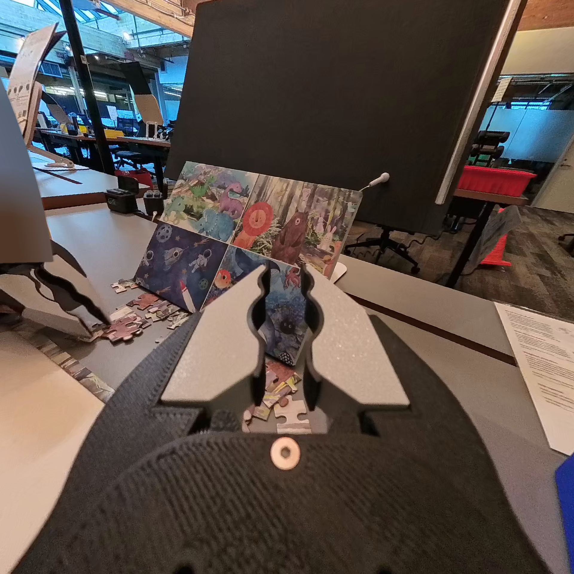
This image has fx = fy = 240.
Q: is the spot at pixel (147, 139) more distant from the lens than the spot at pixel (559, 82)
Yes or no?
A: no
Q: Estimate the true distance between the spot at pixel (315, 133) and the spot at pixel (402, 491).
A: Roughly 1.2 ft.
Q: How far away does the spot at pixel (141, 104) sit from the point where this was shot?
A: Maybe 7.7 ft.
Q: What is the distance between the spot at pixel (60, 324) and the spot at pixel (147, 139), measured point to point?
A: Around 9.7 ft, point to point.
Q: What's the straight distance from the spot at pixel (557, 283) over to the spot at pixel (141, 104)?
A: Close to 14.0 ft.
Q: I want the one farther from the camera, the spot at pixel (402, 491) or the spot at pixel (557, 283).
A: the spot at pixel (557, 283)
